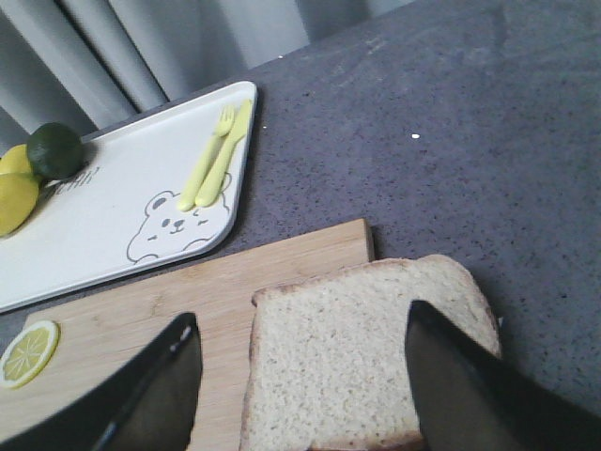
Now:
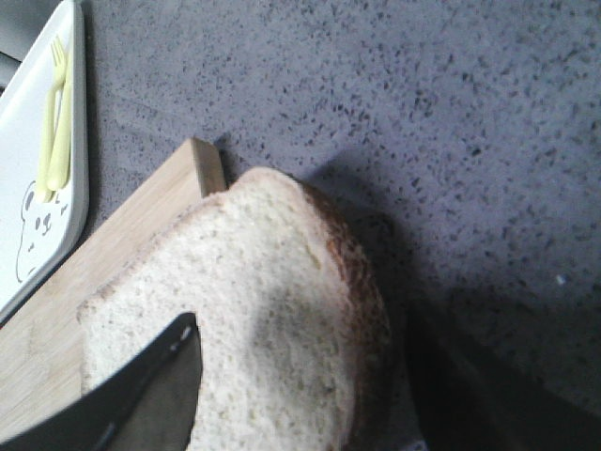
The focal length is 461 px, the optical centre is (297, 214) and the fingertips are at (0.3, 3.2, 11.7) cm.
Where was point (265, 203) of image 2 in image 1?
[441, 275]
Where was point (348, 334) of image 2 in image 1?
[494, 356]
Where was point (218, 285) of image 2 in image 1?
[397, 309]
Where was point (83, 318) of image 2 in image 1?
[259, 300]
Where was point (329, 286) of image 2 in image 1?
[483, 330]
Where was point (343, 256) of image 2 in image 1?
[494, 318]
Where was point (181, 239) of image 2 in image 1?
[368, 275]
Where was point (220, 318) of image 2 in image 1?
[395, 328]
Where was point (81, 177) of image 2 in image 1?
[235, 207]
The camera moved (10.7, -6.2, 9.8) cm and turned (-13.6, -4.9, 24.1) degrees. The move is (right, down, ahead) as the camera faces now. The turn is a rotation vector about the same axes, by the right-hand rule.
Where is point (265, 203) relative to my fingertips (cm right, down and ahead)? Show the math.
Match in image 1: (441, 275)
Lens distortion: small
With the camera's turn undone = (441, 275) rotated by (13.6, 4.9, -24.1) degrees = (477, 93)
Disparity in x = 477 − 265 = 212 px
Pixels from centre = 477 − 297 = 180 px
Depth = (focal length × move right − pixels from centre × move ahead) ÷ disparity = (461 × 10.7 − 180 × 9.8) ÷ 212 = (4932.7 − 1764) ÷ 212 = 3168.7 ÷ 212 = 14.9 cm
Right of the camera = (x − centre x) × depth ÷ focal length = (265 − 297) × 14.9 ÷ 461 = -1.0 cm
Down from the camera = (y − centre y) × depth ÷ focal length = (203 − 214) × 14.9 ÷ 461 = -0.4 cm
Offset = (right, down, depth) − fingertips = (-1.0, -0.4, 14.9) − (0.3, 3.2, 11.7) = (-1.3, -3.6, 3.2) cm
If I closed now, would that point be between the fingertips? no
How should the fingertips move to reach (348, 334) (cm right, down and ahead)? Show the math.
Match in image 1: (494, 356)
Lens distortion: small
With the camera's turn undone = (494, 356) rotated by (13.6, 4.9, -24.1) degrees = (556, 147)
Disparity in x = 556 − 348 = 208 px
Pixels from centre = 556 − 297 = 259 px
Depth = (focal length × move right − pixels from centre × move ahead) ÷ disparity = (461 × 10.7 − 259 × 9.8) ÷ 208 = (4932.7 − 2538.2) ÷ 208 = 2394.5 ÷ 208 = 11.5 cm
Right of the camera = (x − centre x) × depth ÷ focal length = (348 − 297) × 11.5 ÷ 461 = 1.3 cm
Down from the camera = (y − centre y) × depth ÷ focal length = (334 − 214) × 11.5 ÷ 461 = 3.0 cm
Offset = (right, down, depth) − fingertips = (1.3, 3.0, 11.5) − (0.3, 3.2, 11.7) = (1.0, -0.2, -0.2) cm
If I closed now, would that point be between the fingertips? yes
